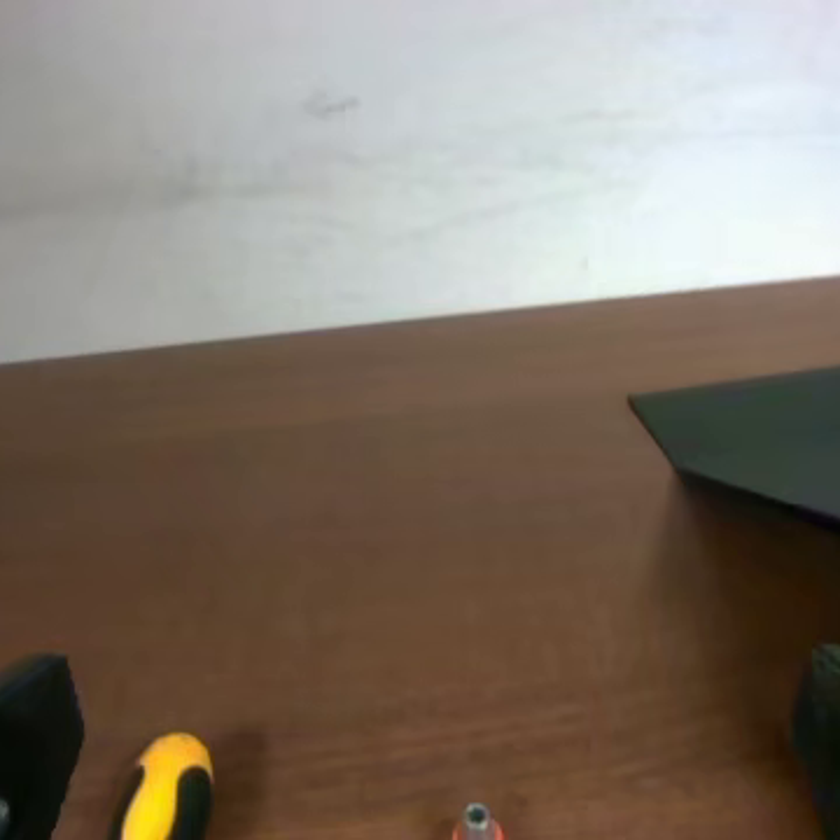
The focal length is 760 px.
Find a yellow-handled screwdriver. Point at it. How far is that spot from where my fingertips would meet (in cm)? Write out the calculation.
Where the fingertips would meet: pixel (434, 690), depth ≈ 9.5 cm
Yellow-handled screwdriver: pixel (155, 792), depth ≈ 23.6 cm
Ahead = object depth - fingertip depth = 23.6 - 9.5 = 14.1 cm
Right of the fingertips ≈ -8.9 cm
Down from the fingertips ≈ 8.2 cm
Total distance = √(ahead² + right² + down²) = √(14.1² + (-8.9)² + 8.2²) = 18.6 cm
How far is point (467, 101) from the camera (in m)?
0.555
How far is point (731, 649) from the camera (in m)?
0.307
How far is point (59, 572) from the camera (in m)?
0.385
